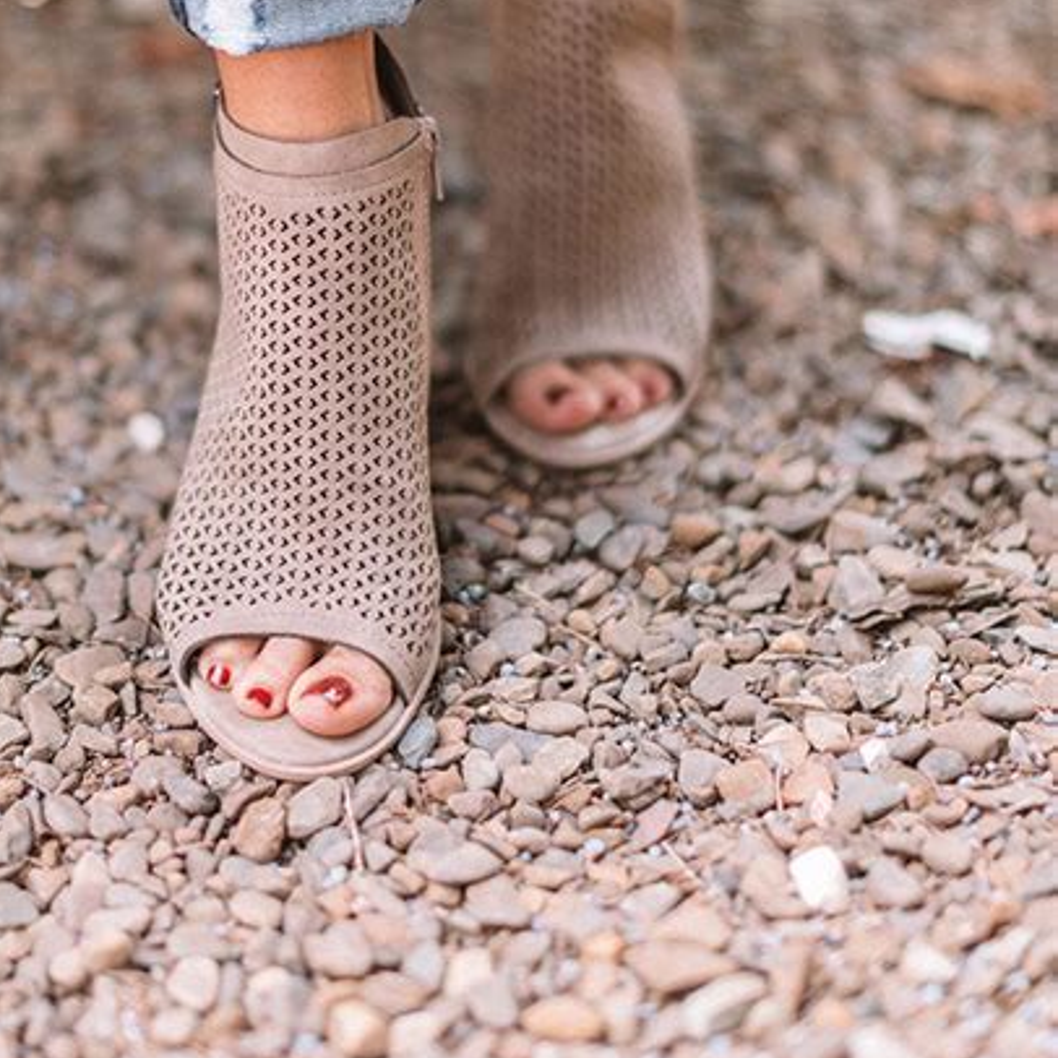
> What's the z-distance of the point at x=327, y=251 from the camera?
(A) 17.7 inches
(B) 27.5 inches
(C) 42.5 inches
(C)
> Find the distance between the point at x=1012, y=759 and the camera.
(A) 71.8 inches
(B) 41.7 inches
(B)
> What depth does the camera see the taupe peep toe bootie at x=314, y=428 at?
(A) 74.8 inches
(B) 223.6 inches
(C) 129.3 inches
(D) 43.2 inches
(D)
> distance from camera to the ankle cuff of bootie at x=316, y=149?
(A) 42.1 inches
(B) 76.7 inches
(A)
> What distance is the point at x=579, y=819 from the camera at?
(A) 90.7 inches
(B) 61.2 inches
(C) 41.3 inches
(C)
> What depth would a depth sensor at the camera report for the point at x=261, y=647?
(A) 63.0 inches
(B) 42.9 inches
(B)
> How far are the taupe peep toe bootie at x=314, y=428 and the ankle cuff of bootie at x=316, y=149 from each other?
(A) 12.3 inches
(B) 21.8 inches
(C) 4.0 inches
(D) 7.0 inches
(C)
